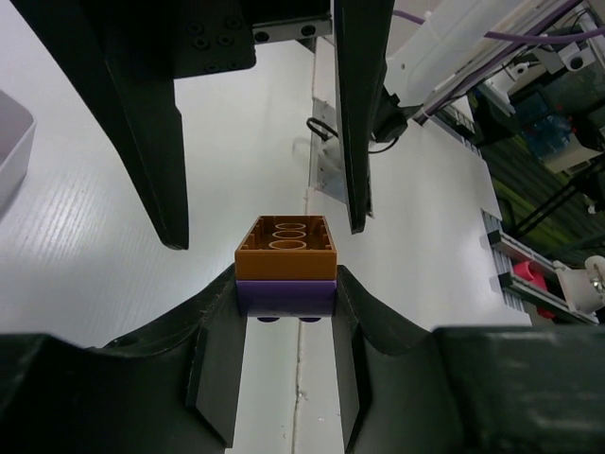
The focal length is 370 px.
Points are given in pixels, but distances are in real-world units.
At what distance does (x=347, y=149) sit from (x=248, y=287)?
5.5 cm

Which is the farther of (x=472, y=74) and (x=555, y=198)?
(x=555, y=198)

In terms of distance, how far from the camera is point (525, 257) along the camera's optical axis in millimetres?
880

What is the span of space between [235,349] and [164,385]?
0.203 ft

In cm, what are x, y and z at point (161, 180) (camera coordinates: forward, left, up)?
(12.9, 5.1, 1.6)

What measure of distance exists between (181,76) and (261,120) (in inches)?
15.75

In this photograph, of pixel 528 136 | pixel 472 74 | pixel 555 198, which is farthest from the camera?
pixel 528 136

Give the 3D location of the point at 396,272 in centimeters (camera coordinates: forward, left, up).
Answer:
(58.7, -14.3, -7.2)

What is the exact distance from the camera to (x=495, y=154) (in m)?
3.492

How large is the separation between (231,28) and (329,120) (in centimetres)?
52.8

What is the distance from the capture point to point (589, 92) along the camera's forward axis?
3.261 m

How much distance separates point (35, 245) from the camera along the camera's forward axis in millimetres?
310

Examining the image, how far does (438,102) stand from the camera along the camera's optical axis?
2.744 feet

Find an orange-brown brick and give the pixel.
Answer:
(286,248)

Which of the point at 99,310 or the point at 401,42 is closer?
the point at 99,310

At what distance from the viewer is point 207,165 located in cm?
45.6

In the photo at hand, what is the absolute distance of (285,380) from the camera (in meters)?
0.396

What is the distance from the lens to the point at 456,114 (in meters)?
1.080
